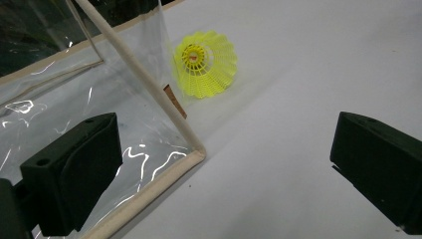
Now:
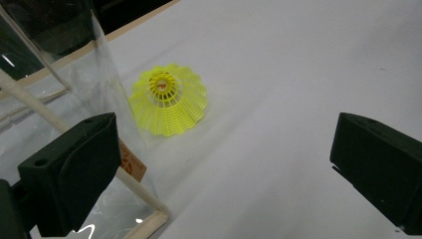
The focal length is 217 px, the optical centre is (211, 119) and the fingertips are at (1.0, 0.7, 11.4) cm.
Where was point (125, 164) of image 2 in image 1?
[174, 101]
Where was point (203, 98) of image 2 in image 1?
[233, 66]
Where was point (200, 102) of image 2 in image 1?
[230, 70]
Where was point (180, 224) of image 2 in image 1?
[212, 167]
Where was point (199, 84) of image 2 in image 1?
[231, 53]
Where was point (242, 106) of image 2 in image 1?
[266, 76]
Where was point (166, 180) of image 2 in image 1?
[200, 131]
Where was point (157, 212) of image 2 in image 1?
[196, 152]
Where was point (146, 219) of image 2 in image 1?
[188, 155]
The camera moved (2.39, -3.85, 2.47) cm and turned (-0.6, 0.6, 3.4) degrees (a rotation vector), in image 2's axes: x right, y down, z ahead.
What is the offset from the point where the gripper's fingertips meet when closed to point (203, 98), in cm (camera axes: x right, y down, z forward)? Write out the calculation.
Match in image 1: (233, 66)
Lens distortion: small
With the camera's turn undone = (233, 66) rotated by (0.6, -0.6, -3.4) degrees = (228, 62)
Disparity in y = 62 − 98 = -36 px
Pixels from centre = 62 − 119 = -57 px
Depth = (focal length × move down − pixels from centre × move ahead) / disparity = (217 × (-3.85) − (-57) × 2.47) / (-36) = (-835.45 − (-140.79)) / (-36) = -694.66 / (-36) = 19.3 cm
Right of the camera = (x − centre x) × depth / focal length = (203 − 211) × 19.3 / 217 = -0.7 cm
Down from the camera = (y − centre y) × depth / focal length = (98 − 119) × 19.3 / 217 = -1.9 cm
From the fingertips = (right, down, depth) − fingertips = (-0.7, -1.9, 19.3) − (1.0, 0.7, 11.4) = (-1.7, -2.6, 7.9) cm
Between the fingers? no
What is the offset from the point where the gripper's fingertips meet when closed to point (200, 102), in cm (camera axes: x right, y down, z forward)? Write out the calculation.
Match in image 1: (230, 70)
Lens distortion: small
With the camera's turn undone = (230, 70) rotated by (0.6, -0.6, -3.4) degrees = (225, 67)
Disparity in y = 67 − 102 = -35 px
Pixels from centre = 67 − 119 = -52 px
Depth = (focal length × move down − pixels from centre × move ahead) / disparity = (217 × (-3.85) − (-52) × 2.47) / (-35) = (-835.45 − (-128.44)) / (-35) = -707.01 / (-35) = 20.2 cm
Right of the camera = (x − centre x) × depth / focal length = (200 − 211) × 20.2 / 217 = -1.0 cm
Down from the camera = (y − centre y) × depth / focal length = (102 − 119) × 20.2 / 217 = -1.6 cm
From the fingertips = (right, down, depth) − fingertips = (-1.0, -1.6, 20.2) − (1.0, 0.7, 11.4) = (-2.0, -2.3, 8.8) cm
Between the fingers? no
